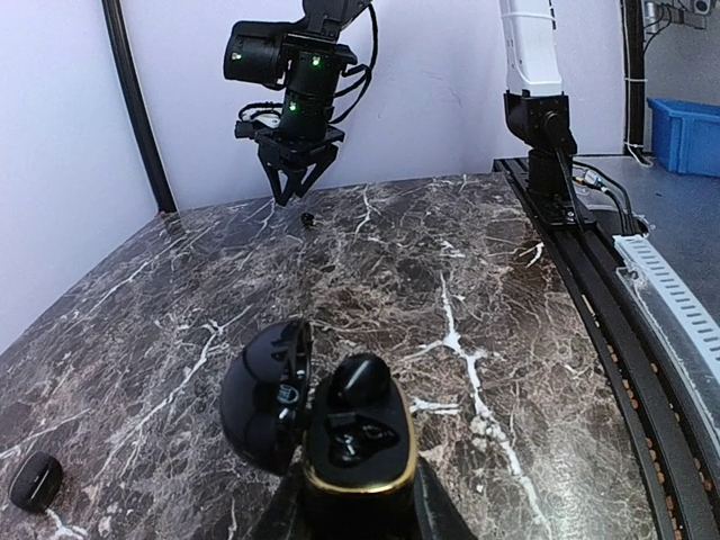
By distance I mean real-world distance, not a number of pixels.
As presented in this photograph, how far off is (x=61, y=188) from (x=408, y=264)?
2.004 feet

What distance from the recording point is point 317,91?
0.385 metres

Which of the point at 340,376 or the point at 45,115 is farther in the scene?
the point at 45,115

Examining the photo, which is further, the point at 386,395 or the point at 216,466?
the point at 216,466

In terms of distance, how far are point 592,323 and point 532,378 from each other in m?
0.084

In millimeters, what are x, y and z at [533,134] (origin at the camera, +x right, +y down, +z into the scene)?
(219, -164, 408)

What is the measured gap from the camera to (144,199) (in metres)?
0.775

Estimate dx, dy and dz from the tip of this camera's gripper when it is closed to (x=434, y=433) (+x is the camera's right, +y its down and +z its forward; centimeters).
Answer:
(4.9, 4.6, 12.9)

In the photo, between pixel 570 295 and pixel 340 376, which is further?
pixel 570 295

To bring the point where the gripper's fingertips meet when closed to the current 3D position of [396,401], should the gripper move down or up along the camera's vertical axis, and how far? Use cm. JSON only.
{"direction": "up", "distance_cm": 2.4}

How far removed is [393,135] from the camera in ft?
2.255

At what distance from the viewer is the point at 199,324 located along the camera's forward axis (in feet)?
1.225

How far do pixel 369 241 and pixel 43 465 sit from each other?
1.353ft

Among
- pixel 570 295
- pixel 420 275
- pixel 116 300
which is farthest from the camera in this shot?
pixel 116 300

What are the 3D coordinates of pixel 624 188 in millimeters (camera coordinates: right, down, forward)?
(410, -124, 469)

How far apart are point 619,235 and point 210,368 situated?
0.453 m

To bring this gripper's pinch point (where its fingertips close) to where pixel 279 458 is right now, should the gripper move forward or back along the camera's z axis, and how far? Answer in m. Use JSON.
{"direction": "back", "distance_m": 0.025}

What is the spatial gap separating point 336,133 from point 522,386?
36.3 centimetres

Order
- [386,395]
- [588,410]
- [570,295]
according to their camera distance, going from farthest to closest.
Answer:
[570,295] → [588,410] → [386,395]

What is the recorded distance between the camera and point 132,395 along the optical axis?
0.294 m

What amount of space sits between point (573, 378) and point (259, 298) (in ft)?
1.000

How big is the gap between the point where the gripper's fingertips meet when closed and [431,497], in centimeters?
3.1

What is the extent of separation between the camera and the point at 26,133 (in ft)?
1.502

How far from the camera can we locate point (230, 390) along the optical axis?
0.077m

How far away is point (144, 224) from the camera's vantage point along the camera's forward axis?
776 mm

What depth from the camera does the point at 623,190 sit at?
460mm

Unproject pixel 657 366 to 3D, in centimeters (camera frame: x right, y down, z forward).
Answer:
(22.6, 7.0, 21.7)
